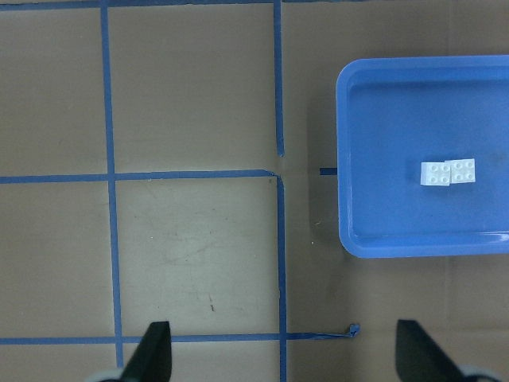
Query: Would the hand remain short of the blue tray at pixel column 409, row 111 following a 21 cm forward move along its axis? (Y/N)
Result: Y
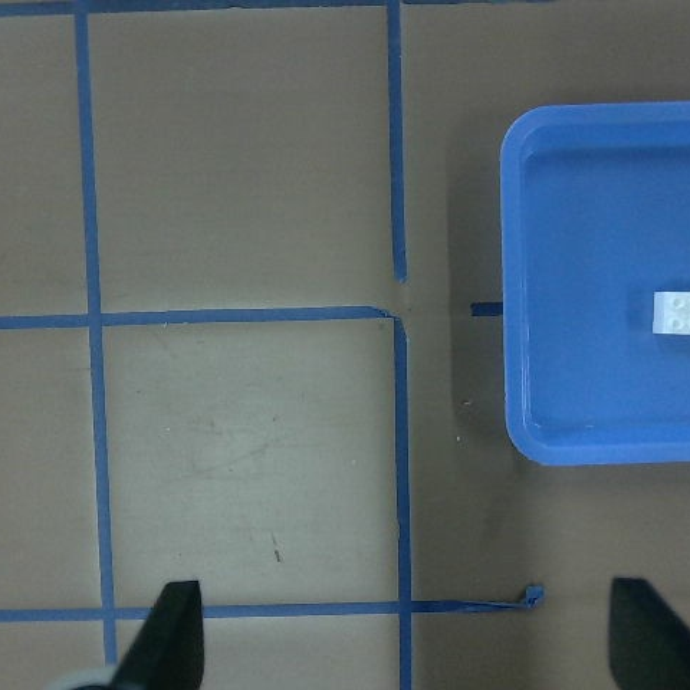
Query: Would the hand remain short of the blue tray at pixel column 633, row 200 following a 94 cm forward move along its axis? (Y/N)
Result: N
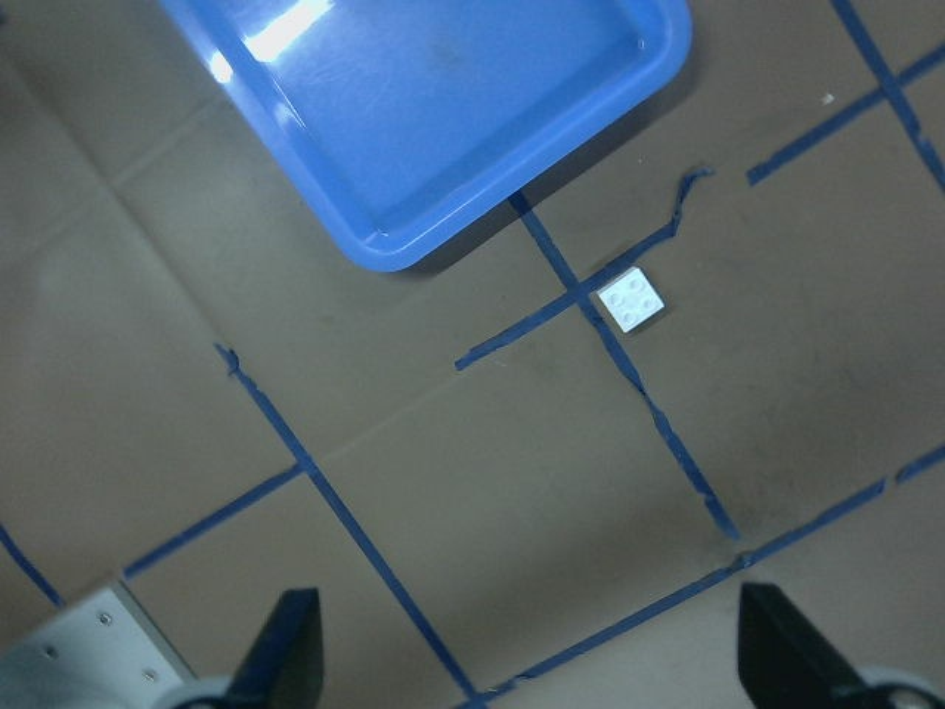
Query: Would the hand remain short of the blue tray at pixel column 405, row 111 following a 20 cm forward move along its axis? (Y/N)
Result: Y
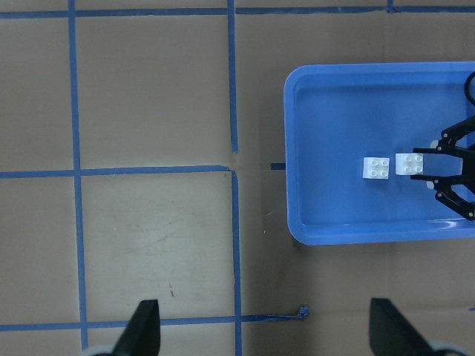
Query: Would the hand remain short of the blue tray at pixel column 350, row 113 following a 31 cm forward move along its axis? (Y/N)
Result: Y
